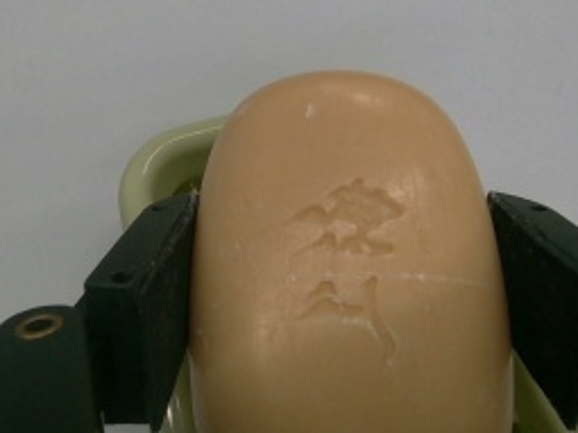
Query: Find the depth of the peach-coloured soap bar located at x=347, y=268. Give it in mm. Leave out the unit.
Result: 76
Query: Find the depth of the point at x=522, y=230. Give it in mm. Leave out the unit.
Result: 83
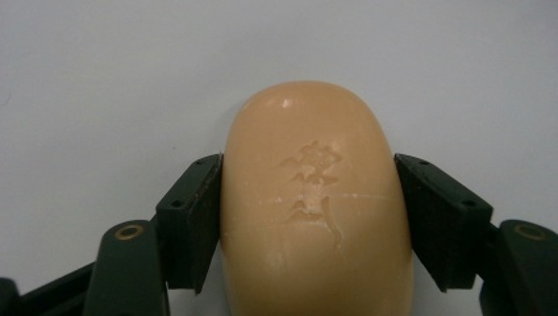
Query: Find the depth of the peach soap bar located at x=316, y=203. Give it in mm. Leave out the unit.
Result: 72
Query: Find the depth of the point at x=413, y=212. Give it in mm. Leave out the unit.
Result: 81
